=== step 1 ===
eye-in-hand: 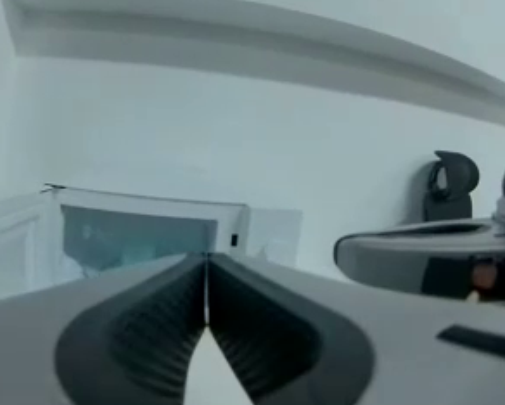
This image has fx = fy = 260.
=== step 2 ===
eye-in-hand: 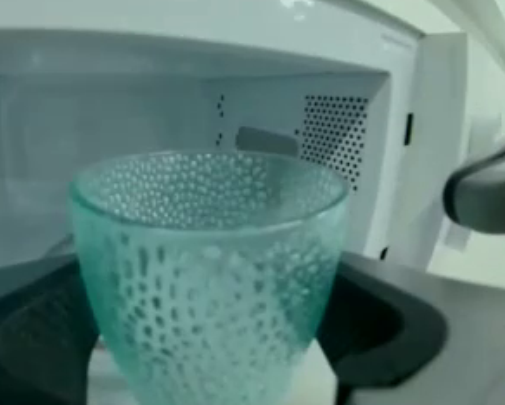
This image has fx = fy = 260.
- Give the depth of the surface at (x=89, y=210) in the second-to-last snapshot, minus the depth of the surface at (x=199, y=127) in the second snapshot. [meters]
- 0.073 m.
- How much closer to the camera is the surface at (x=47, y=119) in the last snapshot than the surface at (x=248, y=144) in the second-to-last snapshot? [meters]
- 0.501 m.
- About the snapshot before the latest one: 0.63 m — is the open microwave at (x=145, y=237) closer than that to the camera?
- Yes.
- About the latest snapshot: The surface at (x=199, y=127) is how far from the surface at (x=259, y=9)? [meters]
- About 0.294 m.
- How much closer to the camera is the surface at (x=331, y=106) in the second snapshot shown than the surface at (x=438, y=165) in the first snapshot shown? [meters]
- 0.763 m.
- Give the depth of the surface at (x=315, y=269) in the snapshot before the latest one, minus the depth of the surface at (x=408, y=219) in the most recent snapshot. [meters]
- 0.710 m.
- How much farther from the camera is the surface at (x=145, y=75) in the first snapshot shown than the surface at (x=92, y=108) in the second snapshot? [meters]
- 0.349 m.
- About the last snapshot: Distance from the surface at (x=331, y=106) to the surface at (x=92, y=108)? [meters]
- About 0.278 m.
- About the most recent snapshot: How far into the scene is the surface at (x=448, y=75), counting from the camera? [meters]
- About 0.143 m.
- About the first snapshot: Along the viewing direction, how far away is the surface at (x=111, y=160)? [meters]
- About 0.646 m.
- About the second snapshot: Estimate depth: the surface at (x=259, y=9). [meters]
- About 0.081 m.
